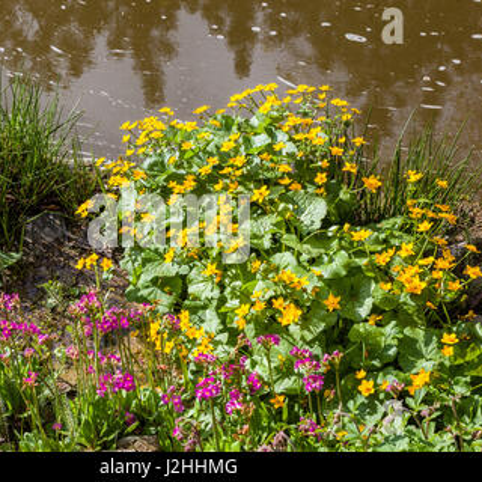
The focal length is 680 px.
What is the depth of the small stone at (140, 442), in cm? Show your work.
Opposite edges: (116, 445), (158, 445)
True size ~ 15.2 cm
Size in the image = 158 - 116 = 42 px
Depth = focal length * true size / size in the image = 680 * 15.2 / 42 = 246.1 cm
